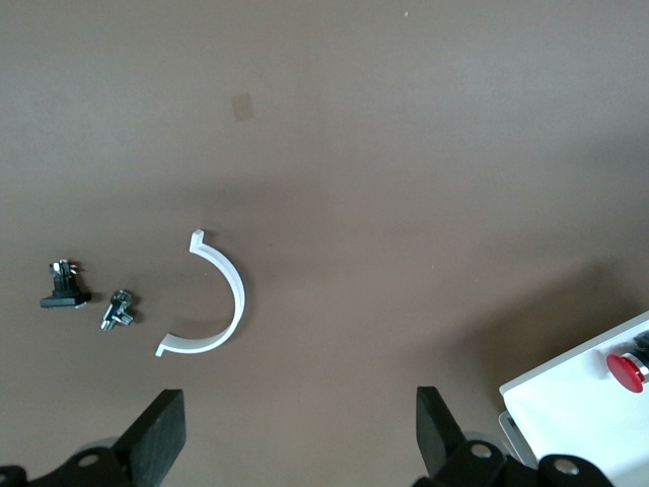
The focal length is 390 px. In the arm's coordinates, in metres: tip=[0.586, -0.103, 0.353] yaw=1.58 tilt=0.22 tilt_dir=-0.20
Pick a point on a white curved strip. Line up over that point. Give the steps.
White curved strip: pixel (174, 344)
Going straight down, the gripper lands at: (331, 214)
Gap right in the image ≈ -0.224 m
Gap up in the image ≈ -0.180 m
Image right, in the arm's axes = (cos(yaw), sin(yaw)) = (cos(1.58), sin(1.58)) = (-0.009, 1.000)
Image up, in the arm's axes = (-sin(yaw), cos(yaw)) = (-1.000, -0.009)
Move = gap right · image right + gap up · image up = -0.224 · (-0.009, 1.000) + (-0.180) · (-1.000, -0.009) = (0.182, -0.222) m
Target = tip + move = (0.586, -0.103) + (0.182, -0.222) = (0.768, -0.325) m
Distance to move = √(0.182² + (-0.222)²) = 0.287 m
Lined up before the move (within 0.02 m)? 0.287 ≥ 0.02, so no
